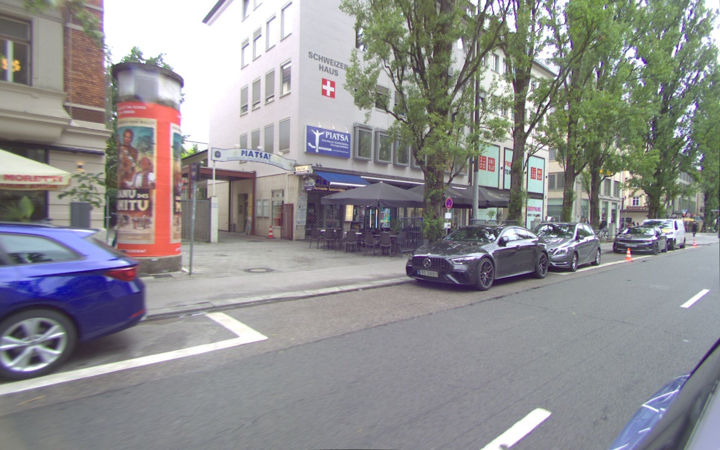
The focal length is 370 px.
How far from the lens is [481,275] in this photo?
806 centimetres

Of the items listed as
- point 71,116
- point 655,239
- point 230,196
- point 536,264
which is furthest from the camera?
point 230,196

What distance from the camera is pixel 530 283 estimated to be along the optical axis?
8.96 metres

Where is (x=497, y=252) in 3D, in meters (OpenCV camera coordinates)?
(3.16, 0.68, 8.28)

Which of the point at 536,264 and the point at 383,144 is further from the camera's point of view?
the point at 383,144

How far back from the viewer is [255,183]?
2326cm

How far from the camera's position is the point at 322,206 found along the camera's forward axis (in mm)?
20764

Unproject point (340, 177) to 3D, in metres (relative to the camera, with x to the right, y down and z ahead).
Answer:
(-0.72, -2.04, 18.30)

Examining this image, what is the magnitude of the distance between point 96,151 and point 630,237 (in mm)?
24240

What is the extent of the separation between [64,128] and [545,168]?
39.1 meters

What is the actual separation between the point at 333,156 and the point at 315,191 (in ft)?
7.17

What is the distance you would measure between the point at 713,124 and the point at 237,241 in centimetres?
4498

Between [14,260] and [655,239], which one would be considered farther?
[655,239]

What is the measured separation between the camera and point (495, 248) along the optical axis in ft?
28.3

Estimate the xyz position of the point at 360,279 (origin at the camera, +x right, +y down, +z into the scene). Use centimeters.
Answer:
(13, 136, 901)

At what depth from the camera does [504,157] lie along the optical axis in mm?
32830

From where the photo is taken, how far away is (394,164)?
24011mm

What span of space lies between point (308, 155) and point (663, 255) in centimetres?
1766

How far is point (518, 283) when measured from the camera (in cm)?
897

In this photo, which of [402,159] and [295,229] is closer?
[295,229]

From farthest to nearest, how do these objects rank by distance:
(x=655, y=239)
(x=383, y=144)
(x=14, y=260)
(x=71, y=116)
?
(x=383, y=144)
(x=655, y=239)
(x=71, y=116)
(x=14, y=260)

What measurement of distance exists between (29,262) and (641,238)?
75.5 feet

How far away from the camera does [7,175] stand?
769 centimetres
